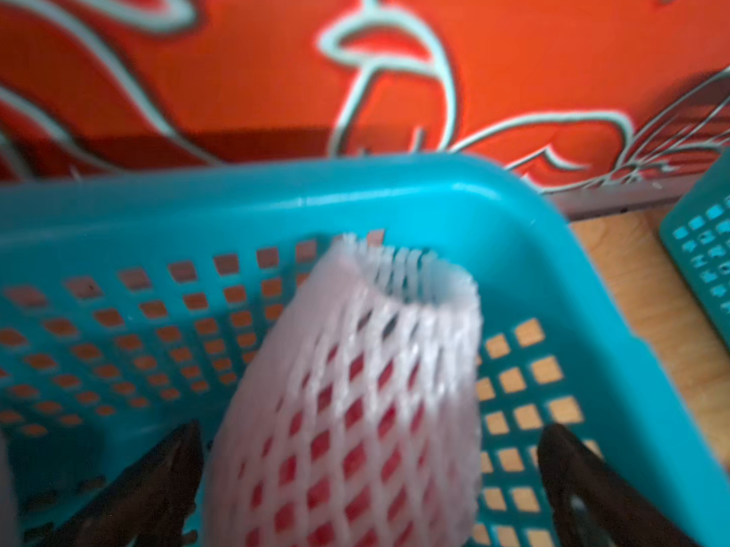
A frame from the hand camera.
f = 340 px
What's the left-right separation from the fingertips to the teal basket seen at (83, 305)? (in inches)
=> 2.8 in left or so.
How far vertically does the teal basket seen at (83, 305) sit from the gripper's forward line, in the gripper's own frame? (in inches)
=> Just 1.5 in up.
depth of the teal basket seen at (83, 305)
(in inches)
=> Its depth is about 3.3 in.
